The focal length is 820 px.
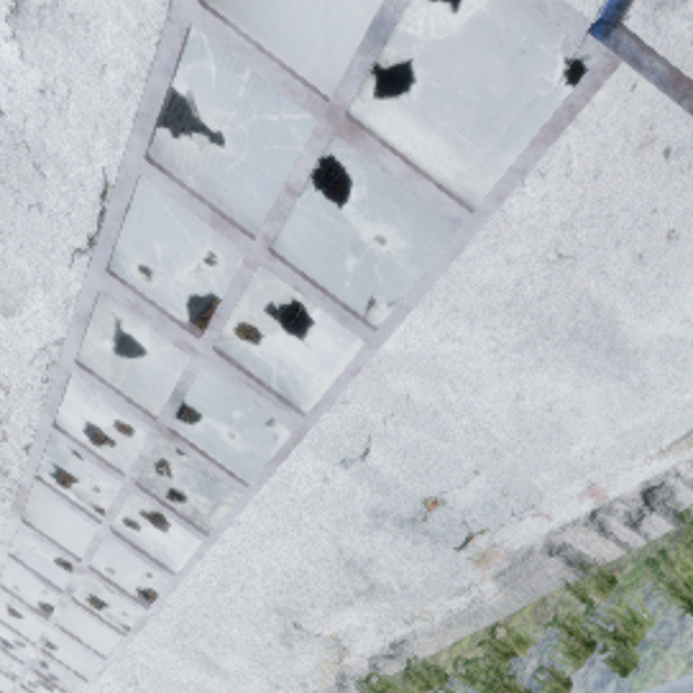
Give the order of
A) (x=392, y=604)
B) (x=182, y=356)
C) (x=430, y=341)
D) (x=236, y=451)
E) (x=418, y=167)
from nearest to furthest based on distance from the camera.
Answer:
(x=418, y=167) < (x=430, y=341) < (x=392, y=604) < (x=236, y=451) < (x=182, y=356)

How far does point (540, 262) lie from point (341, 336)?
1570 centimetres

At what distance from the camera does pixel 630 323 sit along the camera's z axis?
5.79 metres

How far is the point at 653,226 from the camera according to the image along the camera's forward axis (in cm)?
539

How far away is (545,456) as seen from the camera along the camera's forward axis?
263 inches

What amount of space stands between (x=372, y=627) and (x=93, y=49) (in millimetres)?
6380

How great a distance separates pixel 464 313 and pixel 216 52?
9.17m

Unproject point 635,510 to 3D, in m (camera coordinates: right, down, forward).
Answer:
(2.27, 1.35, 6.64)

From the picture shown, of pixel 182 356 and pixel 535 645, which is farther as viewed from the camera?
pixel 182 356

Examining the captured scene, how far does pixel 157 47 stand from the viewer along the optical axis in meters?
6.01

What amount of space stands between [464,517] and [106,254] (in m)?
3.98

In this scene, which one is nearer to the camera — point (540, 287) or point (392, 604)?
point (540, 287)

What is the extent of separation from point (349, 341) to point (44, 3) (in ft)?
50.7

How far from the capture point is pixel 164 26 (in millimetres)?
5926

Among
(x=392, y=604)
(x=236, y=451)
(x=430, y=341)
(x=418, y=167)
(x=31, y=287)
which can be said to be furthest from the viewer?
(x=236, y=451)

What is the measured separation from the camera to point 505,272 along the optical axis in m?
5.93

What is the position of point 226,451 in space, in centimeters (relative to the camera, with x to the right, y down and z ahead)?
(-285, 252, 1886)

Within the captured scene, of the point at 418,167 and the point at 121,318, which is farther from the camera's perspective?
the point at 121,318

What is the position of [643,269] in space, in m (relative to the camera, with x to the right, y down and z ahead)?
(1.83, -0.41, 5.56)

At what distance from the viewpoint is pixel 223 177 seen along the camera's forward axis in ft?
65.3

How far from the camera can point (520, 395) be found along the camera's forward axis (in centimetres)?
645

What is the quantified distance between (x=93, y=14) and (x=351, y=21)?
17.6 meters

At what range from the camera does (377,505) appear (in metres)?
7.80
